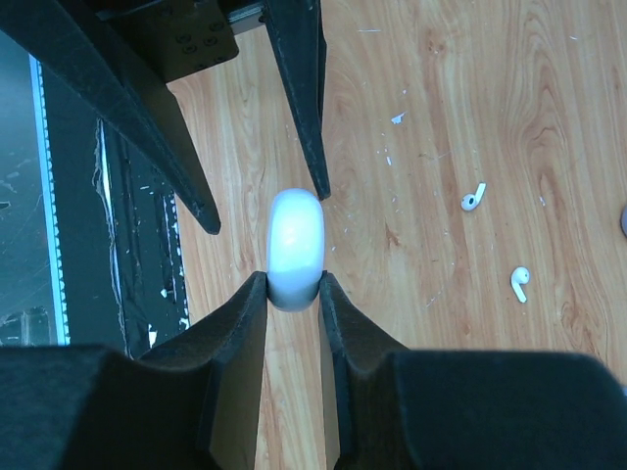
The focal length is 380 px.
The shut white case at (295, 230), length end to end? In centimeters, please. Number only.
4.6
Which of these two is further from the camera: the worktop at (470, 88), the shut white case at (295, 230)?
worktop
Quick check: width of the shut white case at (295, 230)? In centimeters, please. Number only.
2.0
